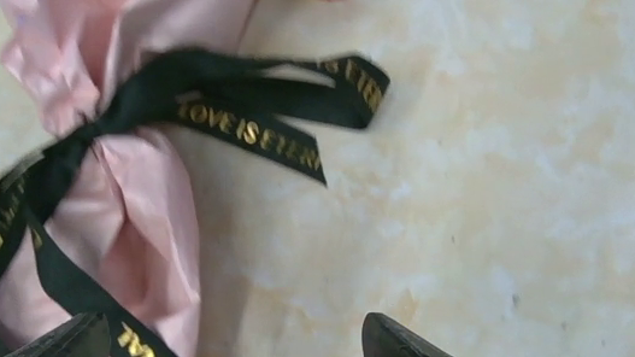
If a hook dragged the pink paper at (100, 12) horizontally until it lined up with the picture's centre, would it move left or right?
Right
If this photo were flipped horizontally, which side would the black gold-lettered ribbon at (221, 94) be on, right or left?
Right
